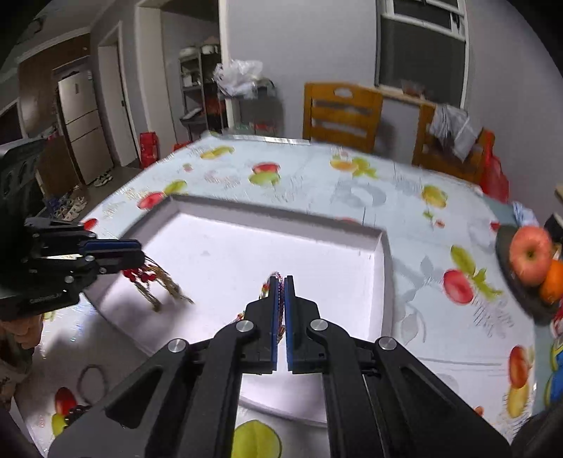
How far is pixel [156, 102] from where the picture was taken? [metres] 1.748 metres
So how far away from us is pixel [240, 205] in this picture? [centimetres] 26.2 centimetres
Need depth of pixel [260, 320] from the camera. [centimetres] 8.5 centimetres
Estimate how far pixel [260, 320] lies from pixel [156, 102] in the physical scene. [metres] 2.544 metres
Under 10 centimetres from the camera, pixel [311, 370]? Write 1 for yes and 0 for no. 1
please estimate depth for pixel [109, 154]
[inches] 96.4 inches
